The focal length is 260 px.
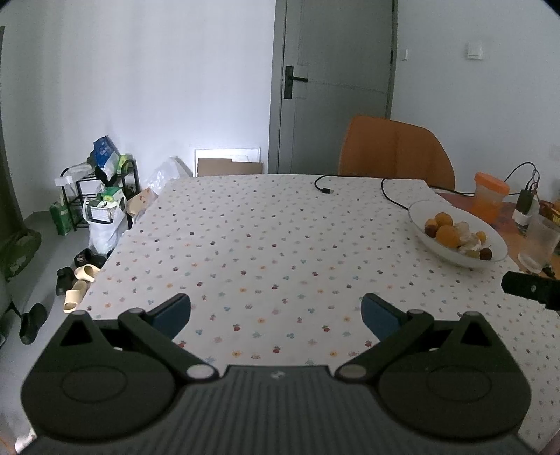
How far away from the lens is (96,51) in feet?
4.01

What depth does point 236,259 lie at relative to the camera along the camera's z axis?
351 mm

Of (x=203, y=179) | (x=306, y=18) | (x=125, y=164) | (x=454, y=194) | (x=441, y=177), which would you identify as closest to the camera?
(x=203, y=179)

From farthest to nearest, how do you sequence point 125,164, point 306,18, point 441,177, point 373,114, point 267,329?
point 373,114 > point 125,164 > point 306,18 > point 441,177 > point 267,329

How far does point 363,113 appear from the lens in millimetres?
1715

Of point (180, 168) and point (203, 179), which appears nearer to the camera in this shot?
point (203, 179)

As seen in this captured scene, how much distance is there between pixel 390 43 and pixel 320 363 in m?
2.12

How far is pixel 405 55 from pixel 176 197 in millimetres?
1814

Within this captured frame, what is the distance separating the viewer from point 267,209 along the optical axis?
484 millimetres

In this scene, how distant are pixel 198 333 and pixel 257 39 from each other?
1.83 meters

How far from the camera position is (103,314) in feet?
0.79

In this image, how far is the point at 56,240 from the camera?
1571mm

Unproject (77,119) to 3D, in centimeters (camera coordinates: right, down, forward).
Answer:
(-159.7, -91.0, 146.3)

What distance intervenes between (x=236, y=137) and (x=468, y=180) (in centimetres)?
149.7

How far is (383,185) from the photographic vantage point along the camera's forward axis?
0.64m

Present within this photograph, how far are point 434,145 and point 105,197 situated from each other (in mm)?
1865

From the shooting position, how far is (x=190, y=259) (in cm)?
34.4

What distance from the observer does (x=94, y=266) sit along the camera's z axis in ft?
4.35

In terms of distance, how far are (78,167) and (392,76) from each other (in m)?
2.46

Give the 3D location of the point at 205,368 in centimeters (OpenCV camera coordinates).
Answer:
(-1.9, 3.5, 6.0)

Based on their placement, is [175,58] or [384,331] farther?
[175,58]

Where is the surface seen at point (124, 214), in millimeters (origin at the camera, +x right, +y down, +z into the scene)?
(-1027, -130, 1524)

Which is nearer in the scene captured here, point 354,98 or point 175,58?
point 175,58
